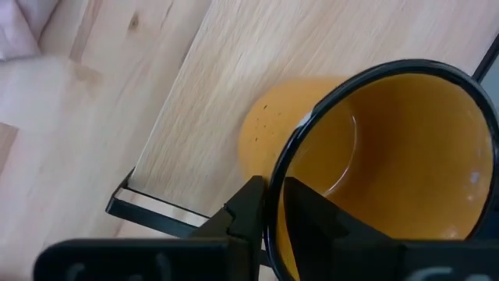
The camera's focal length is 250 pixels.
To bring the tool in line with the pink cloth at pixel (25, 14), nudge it left.
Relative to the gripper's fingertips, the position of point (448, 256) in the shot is lower.
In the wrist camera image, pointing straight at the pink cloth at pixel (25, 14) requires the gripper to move up.
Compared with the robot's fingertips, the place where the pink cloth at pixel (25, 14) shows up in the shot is higher.
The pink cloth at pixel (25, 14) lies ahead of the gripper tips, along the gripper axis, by 17.6 cm.
